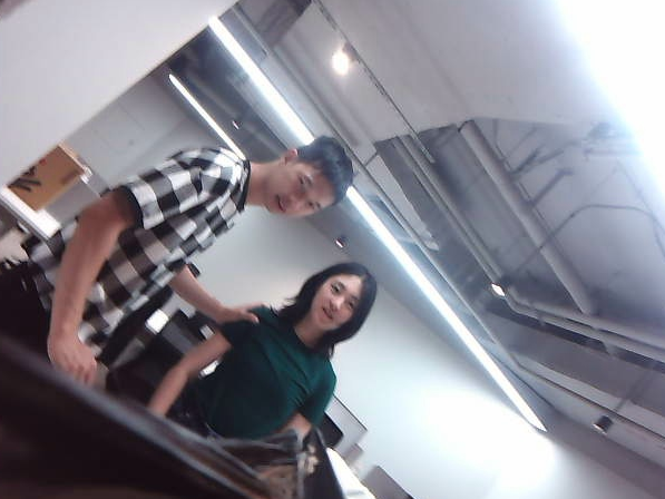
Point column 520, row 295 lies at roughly 16.2 ft from the camera.
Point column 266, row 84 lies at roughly 13.3 ft from the camera.
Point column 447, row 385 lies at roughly 17.2 ft from the camera.
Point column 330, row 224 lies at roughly 19.3 ft from the camera.
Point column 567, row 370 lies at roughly 14.7 ft from the camera.
